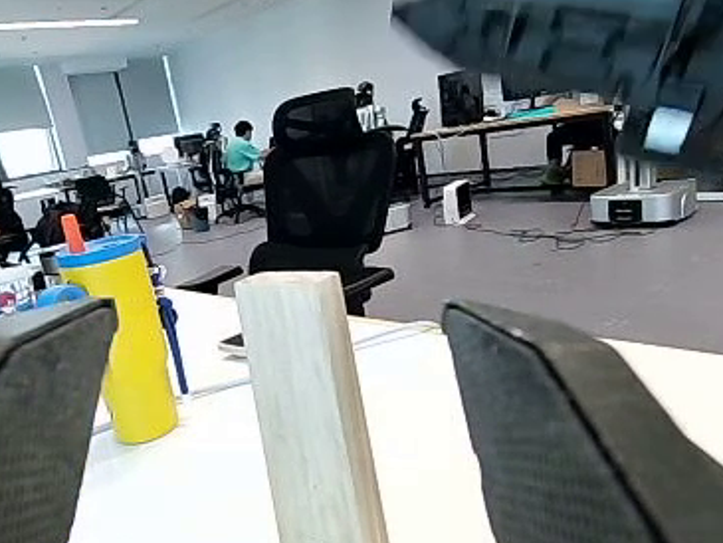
the point at x=149, y=355 or the upright leg at x=323, y=510 nearer camera ... The upright leg at x=323, y=510
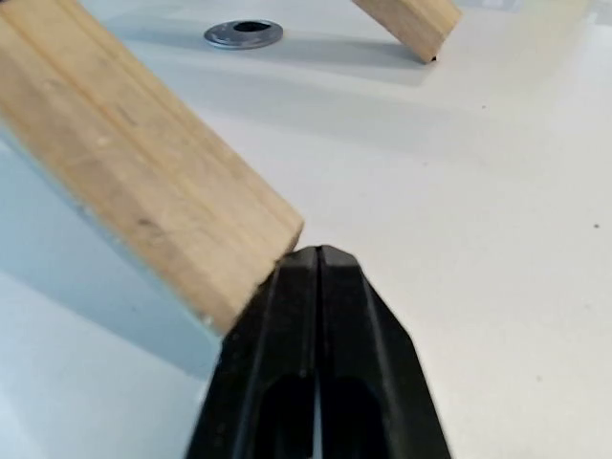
the point at x=122, y=410 or the round metal grommet at x=244, y=35 nearer camera ... The point at x=122, y=410
